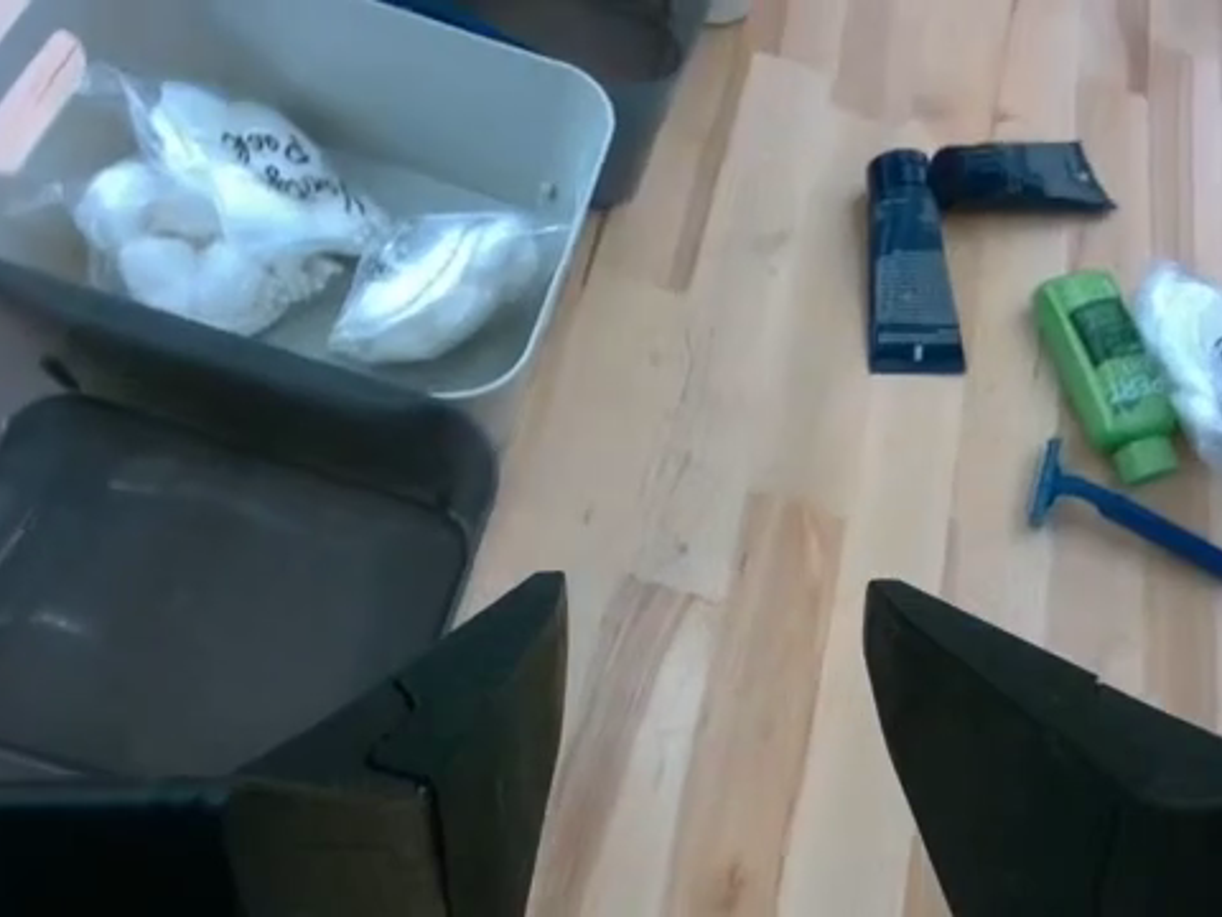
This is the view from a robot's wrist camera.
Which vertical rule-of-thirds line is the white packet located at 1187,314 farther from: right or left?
left
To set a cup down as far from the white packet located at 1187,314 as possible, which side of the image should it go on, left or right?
left
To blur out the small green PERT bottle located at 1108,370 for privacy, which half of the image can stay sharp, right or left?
left
